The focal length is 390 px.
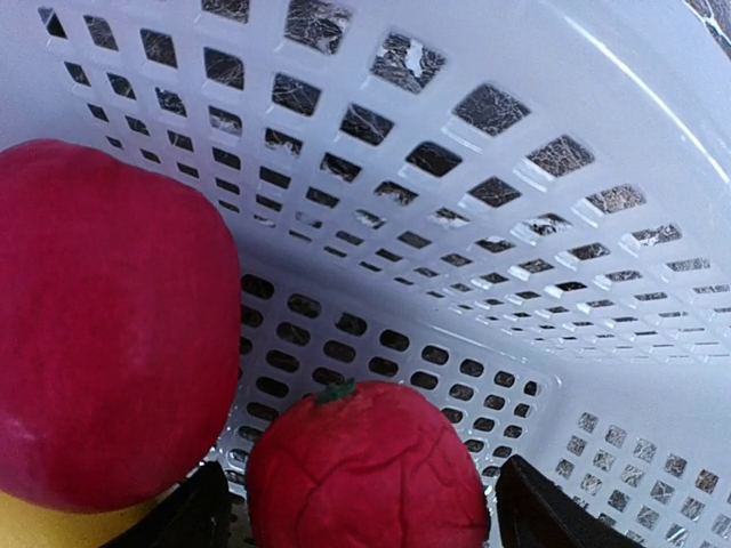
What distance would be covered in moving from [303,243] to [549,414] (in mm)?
120

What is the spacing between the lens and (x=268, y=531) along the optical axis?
71 mm

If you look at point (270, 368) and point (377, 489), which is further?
point (270, 368)

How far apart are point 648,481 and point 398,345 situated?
10.6 centimetres

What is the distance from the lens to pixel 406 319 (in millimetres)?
125

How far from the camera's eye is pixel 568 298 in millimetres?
80

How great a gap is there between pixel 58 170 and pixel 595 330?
0.405 feet

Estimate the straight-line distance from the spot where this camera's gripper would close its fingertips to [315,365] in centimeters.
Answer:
4.2

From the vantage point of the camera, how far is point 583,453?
124 mm

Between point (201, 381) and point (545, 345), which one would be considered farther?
point (545, 345)

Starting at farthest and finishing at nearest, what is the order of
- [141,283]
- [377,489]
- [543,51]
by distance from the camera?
[377,489] > [141,283] > [543,51]

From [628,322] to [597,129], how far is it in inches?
2.52

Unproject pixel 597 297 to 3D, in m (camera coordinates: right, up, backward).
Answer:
(0.052, -0.005, -0.074)

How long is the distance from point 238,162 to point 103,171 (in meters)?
0.026

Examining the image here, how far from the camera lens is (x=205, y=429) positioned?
0.065 m

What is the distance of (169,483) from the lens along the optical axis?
61 mm

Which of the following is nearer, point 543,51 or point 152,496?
point 543,51

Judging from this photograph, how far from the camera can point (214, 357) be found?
0.206ft

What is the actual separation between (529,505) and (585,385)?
77 mm

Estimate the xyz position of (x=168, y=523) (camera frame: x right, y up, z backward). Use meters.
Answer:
(-0.037, -0.049, -0.061)

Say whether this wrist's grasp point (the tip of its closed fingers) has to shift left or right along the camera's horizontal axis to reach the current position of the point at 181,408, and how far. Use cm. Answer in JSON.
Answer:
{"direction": "left", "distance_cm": 3.1}

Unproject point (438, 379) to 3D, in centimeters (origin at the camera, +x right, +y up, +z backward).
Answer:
(2.9, -3.6, -13.1)

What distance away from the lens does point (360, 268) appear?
4.25 inches

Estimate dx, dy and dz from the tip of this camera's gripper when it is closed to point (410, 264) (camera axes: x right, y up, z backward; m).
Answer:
(0.011, 0.057, -0.001)

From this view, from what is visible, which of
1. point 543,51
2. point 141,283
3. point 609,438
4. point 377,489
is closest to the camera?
point 543,51

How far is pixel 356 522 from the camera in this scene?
0.223 ft

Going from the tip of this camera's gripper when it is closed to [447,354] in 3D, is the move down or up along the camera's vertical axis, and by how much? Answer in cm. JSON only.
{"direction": "up", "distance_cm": 2.7}
